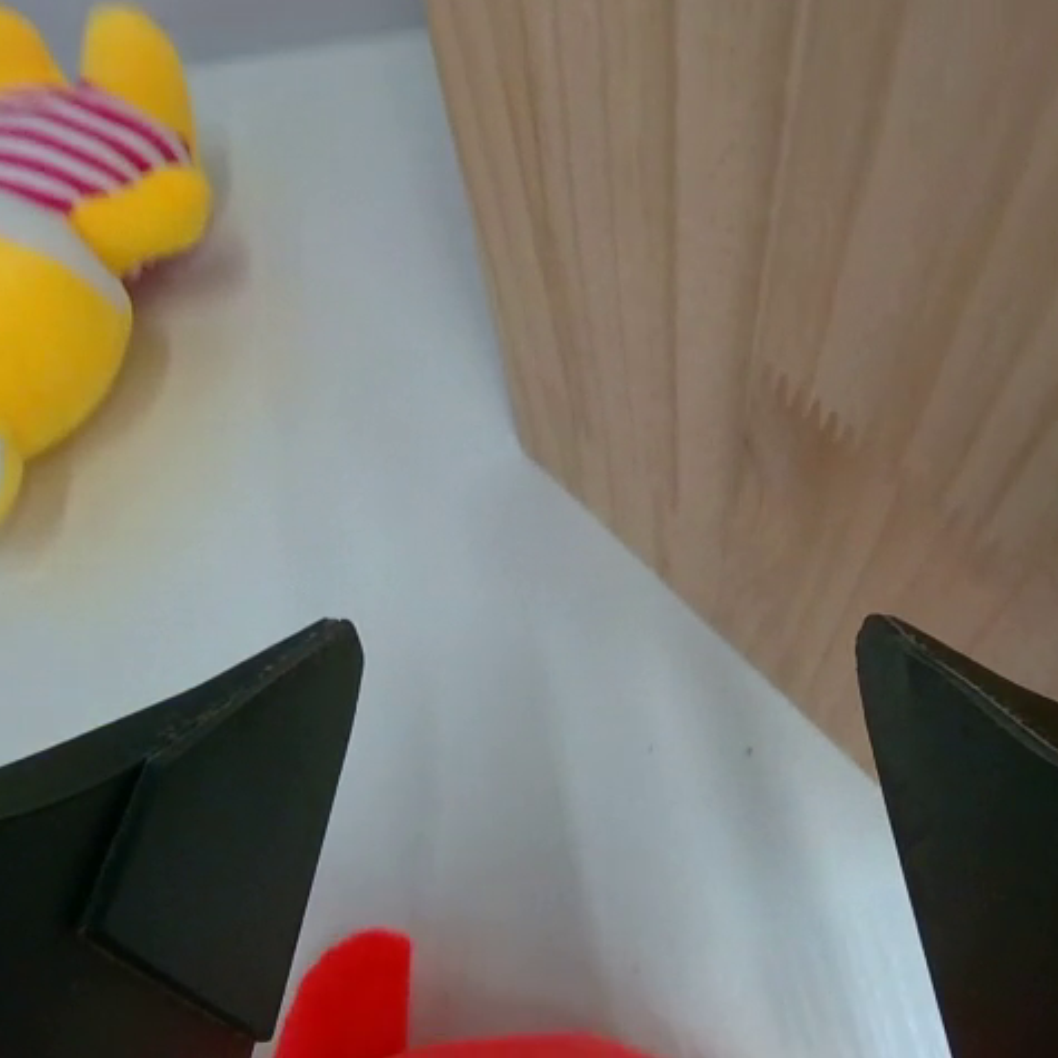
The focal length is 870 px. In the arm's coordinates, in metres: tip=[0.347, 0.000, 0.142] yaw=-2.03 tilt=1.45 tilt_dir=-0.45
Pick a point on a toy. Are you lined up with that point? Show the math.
Toy: at (65, 183)
Where the gripper would land if lowered straight down: (634, 828)
Offset right in the image ≈ -0.199 m
Offset up in the image ≈ 0.207 m
Image right, in the arm's axes = (cos(yaw), sin(yaw)) = (cos(-2.03), sin(-2.03)) = (-0.443, -0.896)
Image up, in the arm's axes = (-sin(yaw), cos(yaw)) = (0.896, -0.443)
Move = offset right * image right + offset up * image up = -0.199 * (-0.443, -0.896) + 0.207 * (0.896, -0.443) = (0.274, 0.087) m
New position = tip + move = (0.347, 0.000) + (0.274, 0.087) = (0.621, 0.087) m
Distance to move = sqrt(0.274^2 + 0.087^2) = 0.287 m
Lined up (within 0.02 m)? 0.287 >= 0.02, so no
